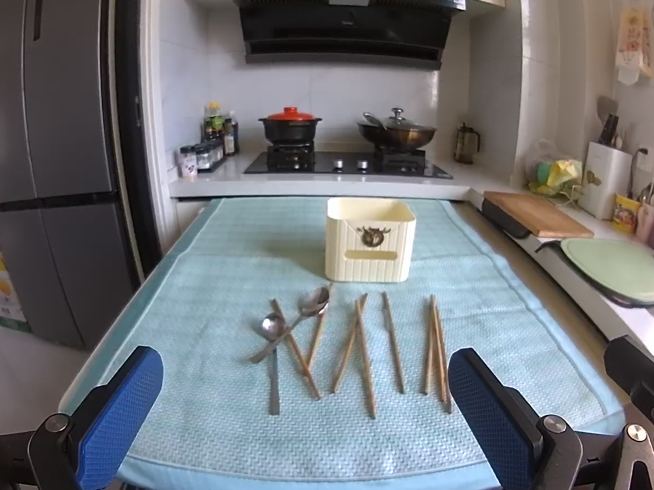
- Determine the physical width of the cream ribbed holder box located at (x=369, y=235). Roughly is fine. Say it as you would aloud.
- sixteen centimetres
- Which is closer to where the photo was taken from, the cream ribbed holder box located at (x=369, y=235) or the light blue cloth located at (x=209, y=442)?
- the light blue cloth
